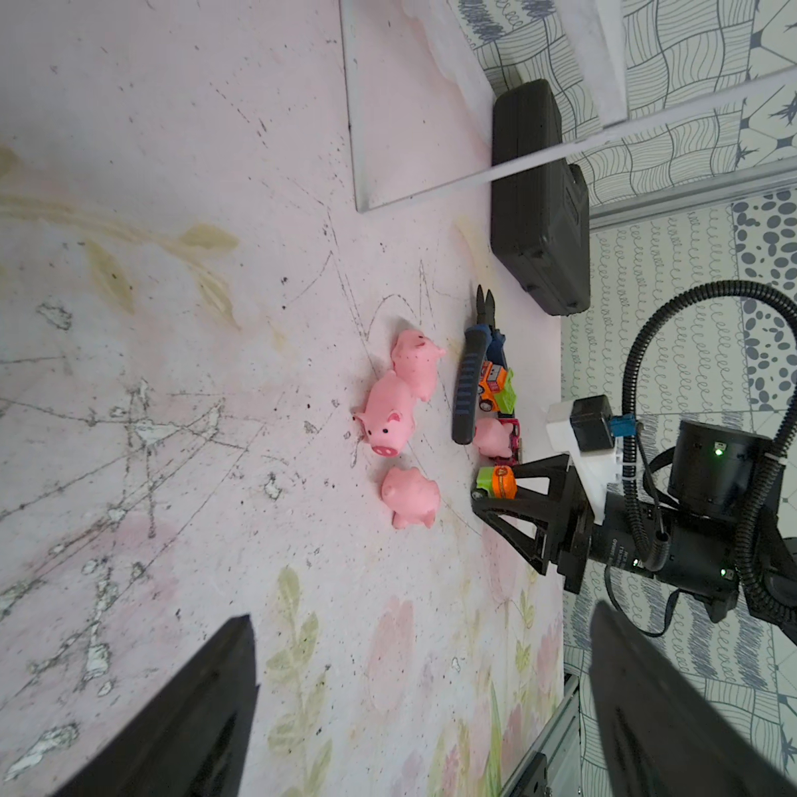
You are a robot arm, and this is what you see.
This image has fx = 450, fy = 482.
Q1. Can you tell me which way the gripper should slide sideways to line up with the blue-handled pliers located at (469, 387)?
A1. right

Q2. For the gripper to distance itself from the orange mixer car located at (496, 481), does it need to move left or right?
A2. left

